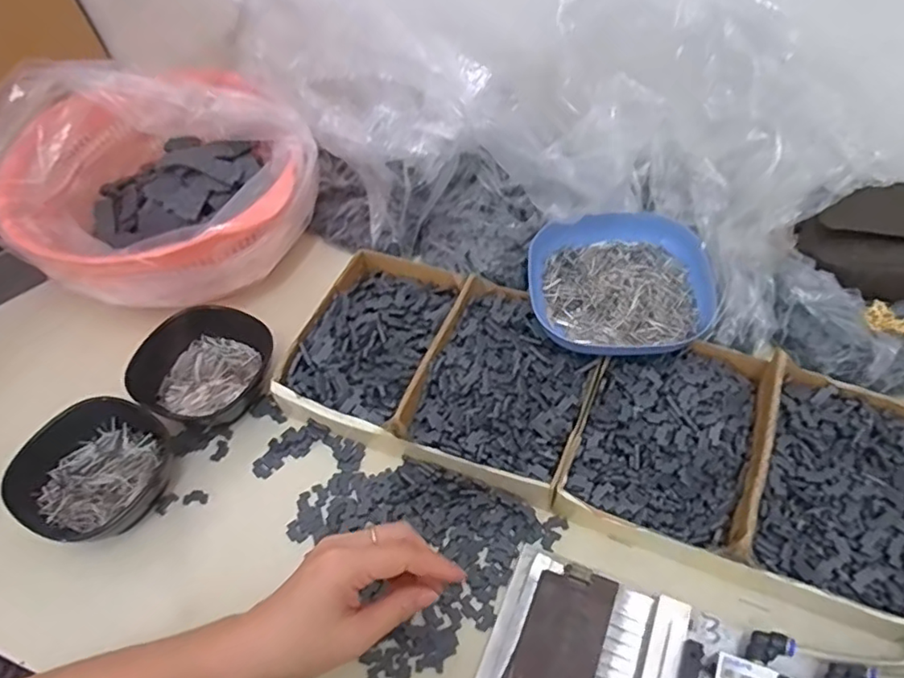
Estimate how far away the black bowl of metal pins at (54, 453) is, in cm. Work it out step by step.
Edges: (4, 474), (169, 472)
Physical span ≈ 12.8 cm
Span in the image = √((169 - 4)² + (474 - 472)²) = 165 px
Focal length ≈ 600 px
Distance = focal length × physical span / span in the image = 600 × 12.8 / 165 = 46.5 cm
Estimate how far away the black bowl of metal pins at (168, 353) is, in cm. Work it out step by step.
Edges: (124, 373), (269, 372)
Physical span ≈ 12.2 cm
Span in the image = √((269 - 124)² + (373 - 372)²) = 145 px
Distance = focal length × physical span / span in the image = 600 × 12.2 / 145 = 50.5 cm
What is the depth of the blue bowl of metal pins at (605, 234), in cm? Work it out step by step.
Edges: (527, 285), (716, 285)
Physical span ≈ 15.6 cm
Span in the image = 716 - 527 = 189 px
Distance = focal length × physical span / span in the image = 600 × 15.6 / 189 = 49.5 cm
